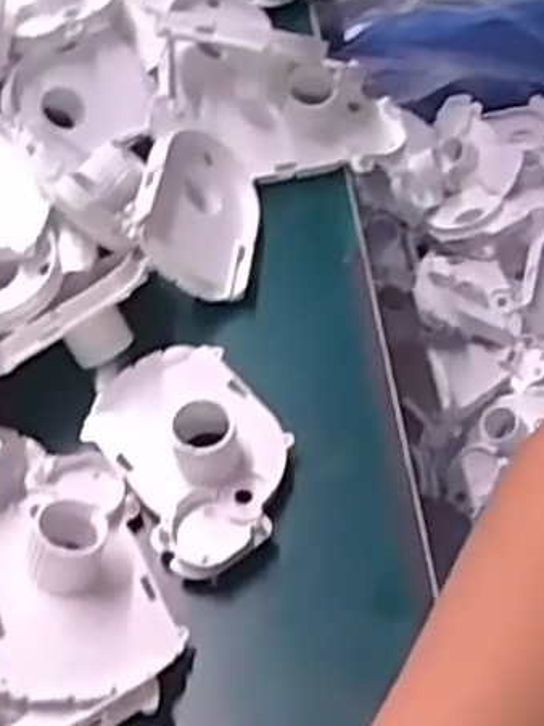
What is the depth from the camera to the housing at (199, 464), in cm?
43.6
